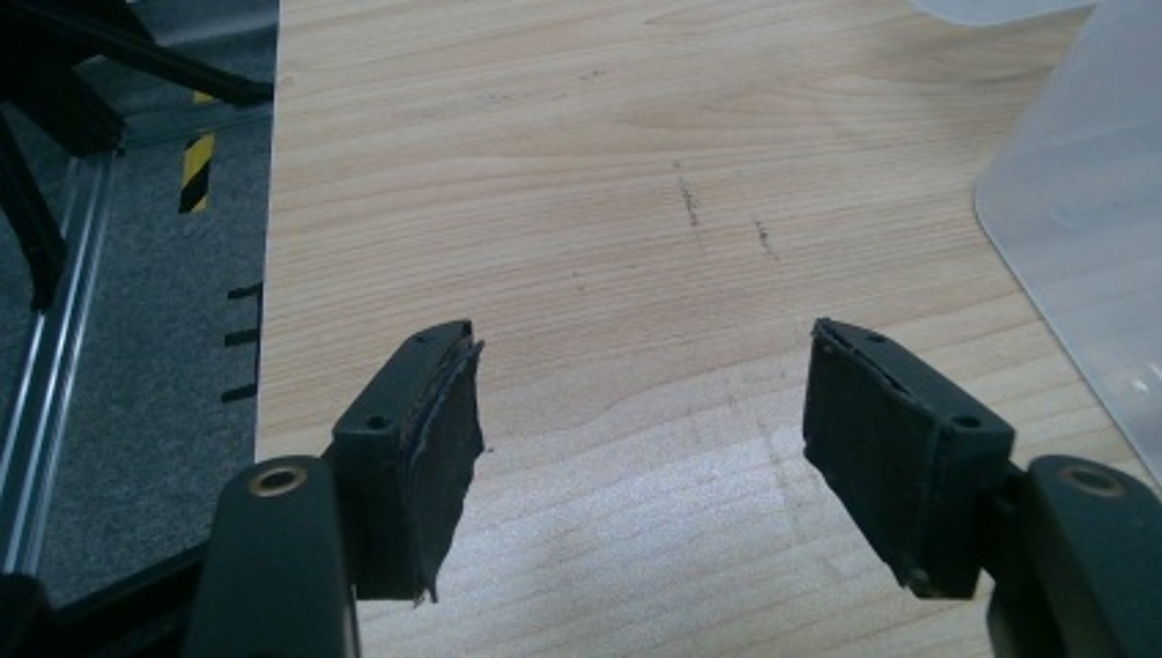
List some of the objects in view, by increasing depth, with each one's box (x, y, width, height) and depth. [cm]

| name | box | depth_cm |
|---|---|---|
| black metal stand | [803, 321, 359, 334] | 6.9 |
| black metal stand | [0, 321, 482, 337] | 7.0 |
| clear plastic container | [976, 0, 186, 480] | 16.2 |

